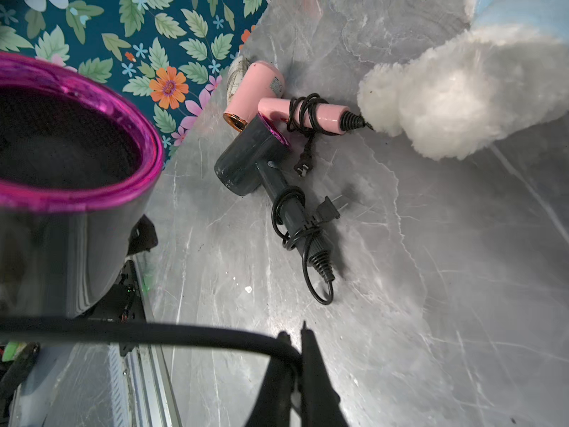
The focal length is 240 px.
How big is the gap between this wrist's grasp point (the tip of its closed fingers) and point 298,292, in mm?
210

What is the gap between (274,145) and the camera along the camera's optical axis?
0.35m

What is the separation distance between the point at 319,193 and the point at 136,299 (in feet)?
1.47

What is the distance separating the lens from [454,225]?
0.23 metres

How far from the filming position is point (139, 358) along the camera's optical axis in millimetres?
445

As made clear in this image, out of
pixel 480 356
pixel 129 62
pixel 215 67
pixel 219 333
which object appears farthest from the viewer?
pixel 215 67

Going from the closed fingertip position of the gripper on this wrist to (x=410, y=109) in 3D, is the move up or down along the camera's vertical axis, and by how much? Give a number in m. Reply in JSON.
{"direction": "up", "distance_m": 0.113}

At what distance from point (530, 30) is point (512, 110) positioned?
8.0cm

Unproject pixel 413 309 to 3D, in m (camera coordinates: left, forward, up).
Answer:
(-0.122, 0.226, -0.084)

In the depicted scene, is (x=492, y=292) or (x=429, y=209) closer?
(x=492, y=292)

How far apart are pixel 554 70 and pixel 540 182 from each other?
89 millimetres

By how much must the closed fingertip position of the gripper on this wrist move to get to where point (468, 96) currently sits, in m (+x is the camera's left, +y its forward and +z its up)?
(-0.103, 0.037, 0.111)

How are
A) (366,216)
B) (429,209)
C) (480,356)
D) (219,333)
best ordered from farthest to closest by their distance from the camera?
(366,216) > (429,209) > (480,356) > (219,333)

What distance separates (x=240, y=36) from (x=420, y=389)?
2.704 feet

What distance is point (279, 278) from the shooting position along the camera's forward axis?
1.069ft

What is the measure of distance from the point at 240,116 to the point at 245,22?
45.6 centimetres

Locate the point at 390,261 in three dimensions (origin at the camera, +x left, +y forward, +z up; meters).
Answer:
(-0.112, 0.251, -0.047)

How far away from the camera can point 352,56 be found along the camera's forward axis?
0.39 metres

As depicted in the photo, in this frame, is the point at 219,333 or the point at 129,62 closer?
the point at 219,333

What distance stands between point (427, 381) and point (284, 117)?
0.34 metres

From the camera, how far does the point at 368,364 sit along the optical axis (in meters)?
0.23

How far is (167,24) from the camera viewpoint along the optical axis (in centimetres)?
59.7

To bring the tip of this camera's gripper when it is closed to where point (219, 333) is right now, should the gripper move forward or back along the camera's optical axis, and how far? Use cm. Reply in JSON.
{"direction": "back", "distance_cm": 3.0}

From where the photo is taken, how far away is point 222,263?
403 millimetres

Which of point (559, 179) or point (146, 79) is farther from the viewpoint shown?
point (146, 79)

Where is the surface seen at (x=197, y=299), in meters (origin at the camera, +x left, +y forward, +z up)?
(0.146, 0.410, -0.135)

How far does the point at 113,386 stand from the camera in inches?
18.11
